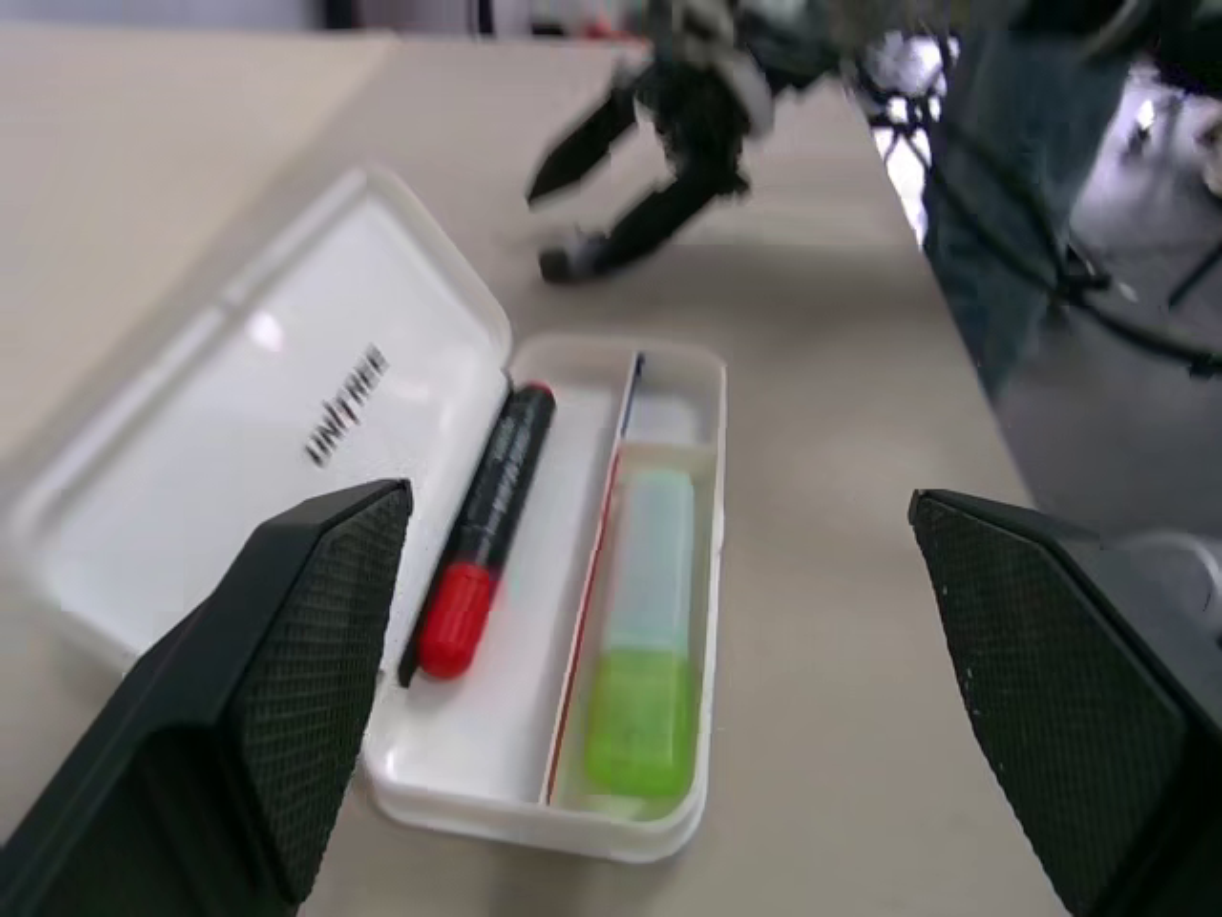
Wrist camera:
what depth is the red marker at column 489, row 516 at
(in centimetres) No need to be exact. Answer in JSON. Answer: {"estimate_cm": 24}
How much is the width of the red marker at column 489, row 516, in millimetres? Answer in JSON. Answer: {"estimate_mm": 17}
